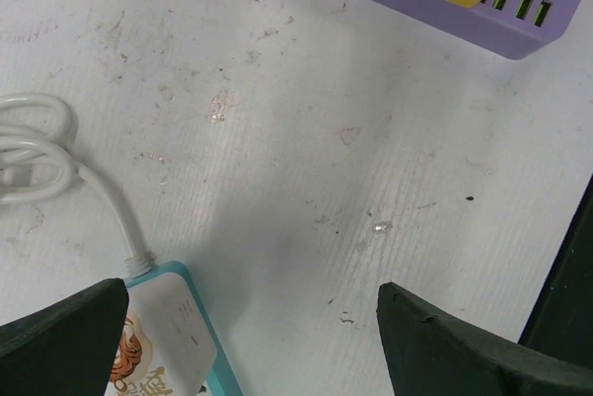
- Moving from the white charger block at (167, 351) to the purple power strip, does the horizontal pixel coordinate increase?
- Yes
- Turning the photo 90 degrees so its left edge becomes the bottom, would the purple power strip be above or below the gripper?
- Above
